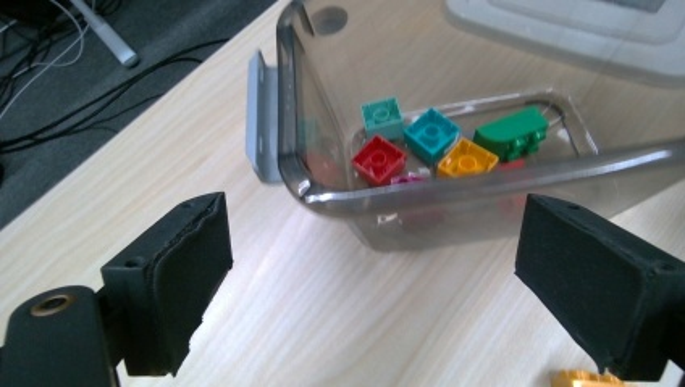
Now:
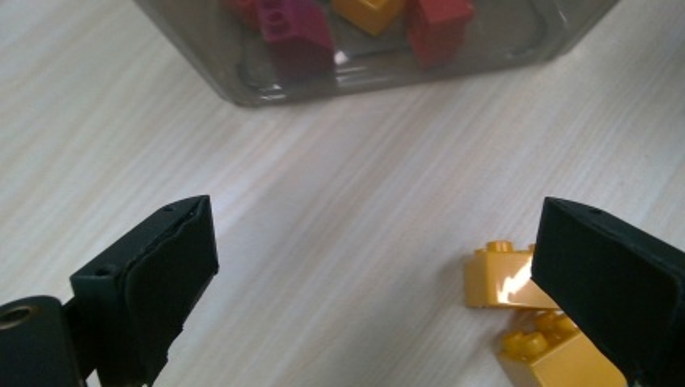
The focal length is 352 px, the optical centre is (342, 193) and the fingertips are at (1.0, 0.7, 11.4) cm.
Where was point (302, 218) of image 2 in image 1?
[428, 335]
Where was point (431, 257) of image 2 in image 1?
[526, 370]
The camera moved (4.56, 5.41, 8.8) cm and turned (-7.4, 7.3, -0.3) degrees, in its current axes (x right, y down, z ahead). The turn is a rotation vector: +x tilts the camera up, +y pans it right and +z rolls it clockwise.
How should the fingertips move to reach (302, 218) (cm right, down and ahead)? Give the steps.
Same point in image 1: (428, 335)
Lens distortion: small
Corrected for the turn = (428, 335) rotated by (7.4, -7.3, 0.3) degrees = (378, 282)
Parallax in x = 378 - 302 = 76 px
Pixels from centre = 378 - 342 = 36 px
Depth = (focal length · move right - pixels from centre · move ahead) / parallax = (352 · 4.56 - 36 · 8.8) / 76 = (1605.12 - 316.8) / 76 = 1288.32 / 76 = 17.0 cm
Right of the camera = (x - centre x) · depth / focal length = (302 - 342) · 17.0 / 352 = -1.9 cm
Down from the camera = (y - centre y) · depth / focal length = (218 - 193) · 17.0 / 352 = 1.2 cm
Offset = (right, down, depth) - fingertips = (-1.9, 1.2, 17.0) - (1.0, 0.7, 11.4) = (-2.9, 0.5, 5.6) cm
Between the fingers? no
